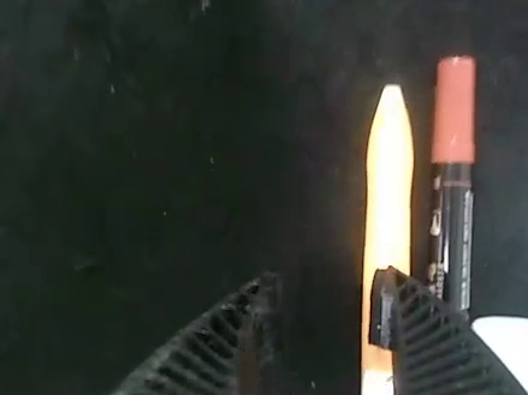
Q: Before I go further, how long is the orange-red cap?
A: roughly 1.0 in
